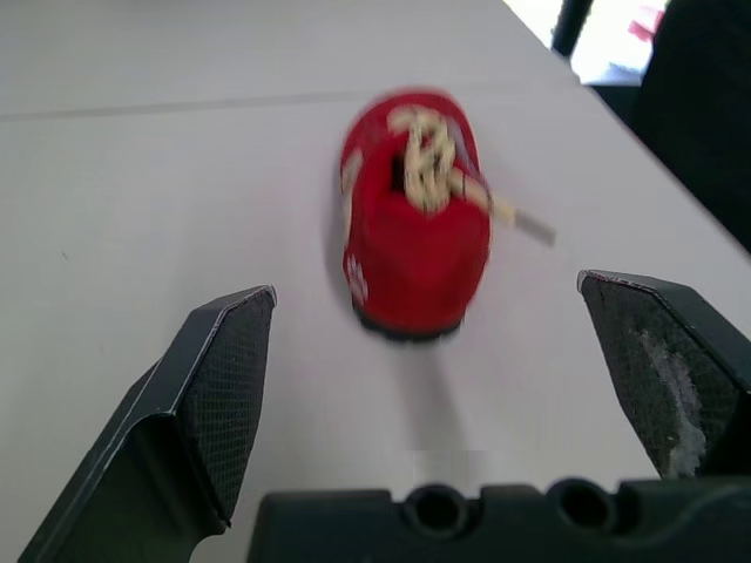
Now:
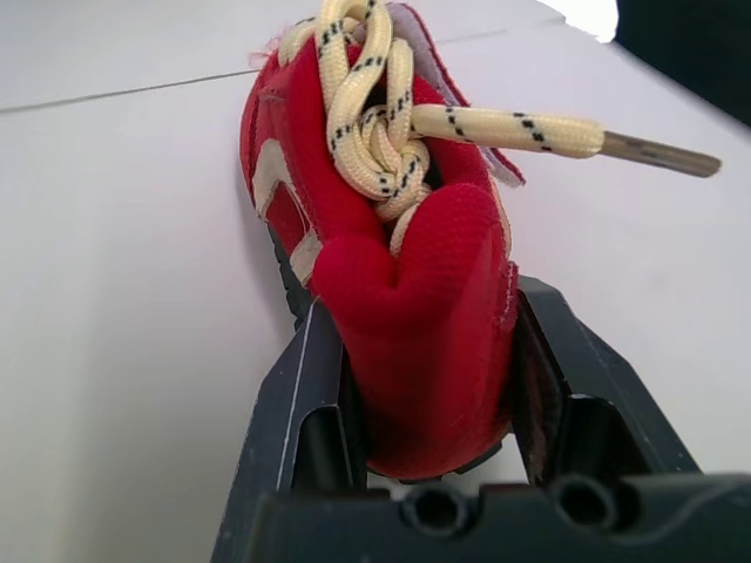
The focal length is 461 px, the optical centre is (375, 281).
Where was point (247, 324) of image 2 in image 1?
[305, 263]
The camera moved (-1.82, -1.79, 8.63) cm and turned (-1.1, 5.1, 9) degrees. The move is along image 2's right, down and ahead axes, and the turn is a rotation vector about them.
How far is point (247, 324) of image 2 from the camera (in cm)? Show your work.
In image 1: (305, 263)
Lens distortion: small
Without the rotation = (305, 263) rotated by (1.1, -5.1, -9) degrees = (260, 268)
Parallax in y = 268 - 324 = -56 px
Pixels from centre = 268 - 281 = -13 px
Depth = (focal length × move down - pixels from centre × move ahead) / parallax = (461 × (-1.79) - (-13) × 8.63) / (-56) = (-825.19 - (-112.19)) / (-56) = -713 / (-56) = 12.7 cm
